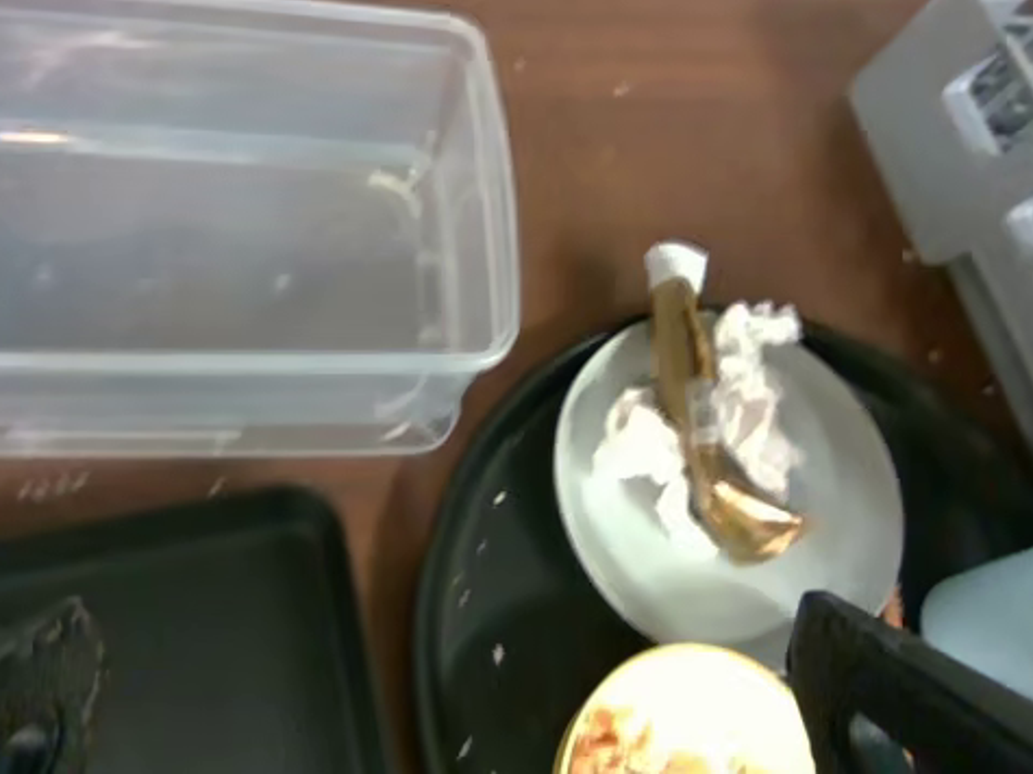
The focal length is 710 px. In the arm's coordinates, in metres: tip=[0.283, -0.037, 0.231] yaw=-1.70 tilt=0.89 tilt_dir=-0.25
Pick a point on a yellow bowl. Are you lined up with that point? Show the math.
Yellow bowl: pixel (714, 698)
Spot straight below the gripper: (368, 678)
Error right in the image ≈ 0.145 m
Error up in the image ≈ -0.007 m
Image right, in the arm's axes = (cos(yaw), sin(yaw)) = (cos(-1.70), sin(-1.70)) = (-0.129, -0.992)
Image up, in the arm's axes = (-sin(yaw), cos(yaw)) = (0.992, -0.129)
Move = error right × image right + error up × image up = 0.145 × (-0.129, -0.992) + (-0.007) × (0.992, -0.129) = (-0.026, -0.143) m
Goal = tip + move = (0.283, -0.037) + (-0.026, -0.143) = (0.257, -0.180) m
Distance to move = √((-0.026)² + (-0.143)²) = 0.145 m
Lined up (within 0.02 m)? 0.145 ≥ 0.02, so no
